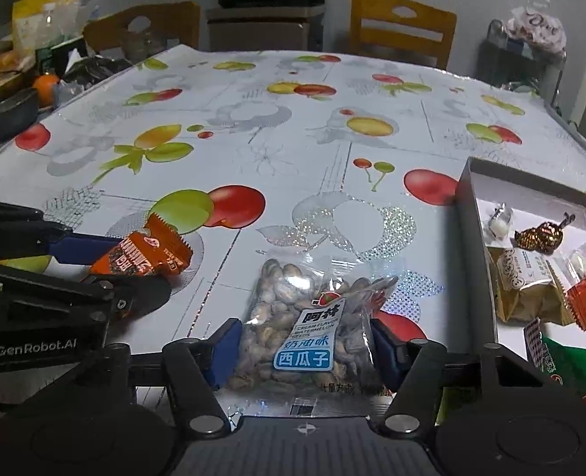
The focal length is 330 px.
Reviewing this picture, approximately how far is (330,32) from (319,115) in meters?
1.215

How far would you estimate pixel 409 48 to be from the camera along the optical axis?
1121 millimetres

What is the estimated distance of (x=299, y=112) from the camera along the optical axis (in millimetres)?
386

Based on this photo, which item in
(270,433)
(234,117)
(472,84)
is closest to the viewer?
(270,433)

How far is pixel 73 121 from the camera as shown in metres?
0.392

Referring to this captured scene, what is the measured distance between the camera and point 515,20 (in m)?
0.866

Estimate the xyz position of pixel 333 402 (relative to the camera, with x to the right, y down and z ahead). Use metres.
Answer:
(0.016, 0.065, 0.120)

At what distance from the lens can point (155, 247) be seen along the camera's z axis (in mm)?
184

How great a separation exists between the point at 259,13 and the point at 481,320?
4.125 ft

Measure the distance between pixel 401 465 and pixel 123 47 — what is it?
80.9 cm

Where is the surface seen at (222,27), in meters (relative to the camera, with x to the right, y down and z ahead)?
(-0.274, -0.797, 1.054)

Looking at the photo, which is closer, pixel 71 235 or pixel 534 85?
pixel 71 235

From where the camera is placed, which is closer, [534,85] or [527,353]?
[527,353]

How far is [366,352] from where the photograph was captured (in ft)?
0.383

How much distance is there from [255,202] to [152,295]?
0.371ft

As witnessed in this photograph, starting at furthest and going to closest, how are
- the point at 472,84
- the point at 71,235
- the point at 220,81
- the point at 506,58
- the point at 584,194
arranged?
1. the point at 506,58
2. the point at 472,84
3. the point at 220,81
4. the point at 584,194
5. the point at 71,235

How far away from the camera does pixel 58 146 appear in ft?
1.141

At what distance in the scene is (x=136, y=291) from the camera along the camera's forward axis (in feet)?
0.515

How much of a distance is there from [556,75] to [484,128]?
3.767ft

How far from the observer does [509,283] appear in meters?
0.157

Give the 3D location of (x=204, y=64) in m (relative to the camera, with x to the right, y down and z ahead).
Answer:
(-0.183, -0.354, 0.592)

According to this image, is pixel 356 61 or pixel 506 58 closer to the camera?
pixel 356 61

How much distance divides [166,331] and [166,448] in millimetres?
135
